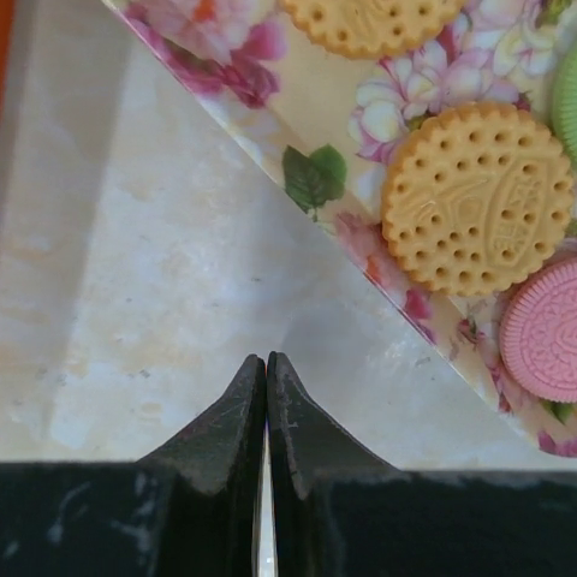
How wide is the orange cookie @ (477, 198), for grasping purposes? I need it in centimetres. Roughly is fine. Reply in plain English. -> The orange cookie @ (477, 198) is roughly 5 centimetres across.
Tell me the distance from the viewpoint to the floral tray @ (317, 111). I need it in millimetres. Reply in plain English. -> Relative to the camera, the floral tray @ (317, 111) sits at a depth of 136 millimetres.
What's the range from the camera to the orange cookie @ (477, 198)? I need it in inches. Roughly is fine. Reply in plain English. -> The orange cookie @ (477, 198) lies at roughly 5 inches from the camera.
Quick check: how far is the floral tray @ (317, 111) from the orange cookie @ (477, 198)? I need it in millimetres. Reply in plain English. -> Straight-line distance, the floral tray @ (317, 111) to the orange cookie @ (477, 198): 47 millimetres.
